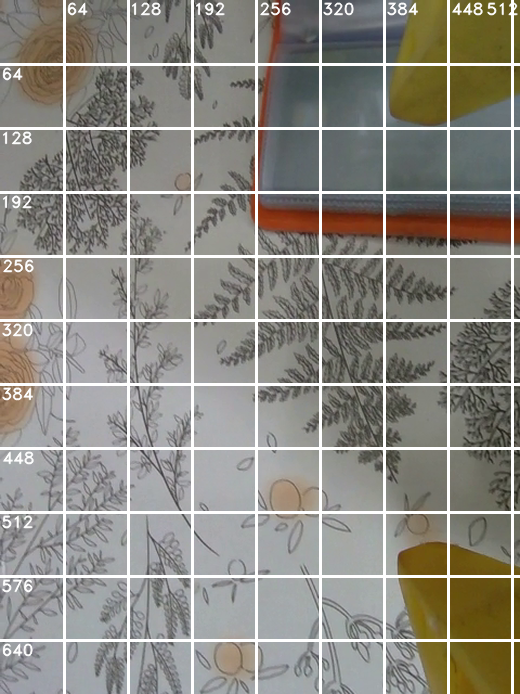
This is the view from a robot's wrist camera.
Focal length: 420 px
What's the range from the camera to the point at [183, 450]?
15.6 centimeters.
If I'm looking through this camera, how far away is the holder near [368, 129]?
15.1 centimeters.
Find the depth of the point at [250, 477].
14.9 centimeters.
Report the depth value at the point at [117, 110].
17.9 centimeters.
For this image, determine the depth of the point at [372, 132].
15.1 centimeters.
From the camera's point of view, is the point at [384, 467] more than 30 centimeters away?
No.
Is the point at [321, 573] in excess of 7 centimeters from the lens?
Yes.
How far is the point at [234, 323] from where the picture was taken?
15.6 centimeters.
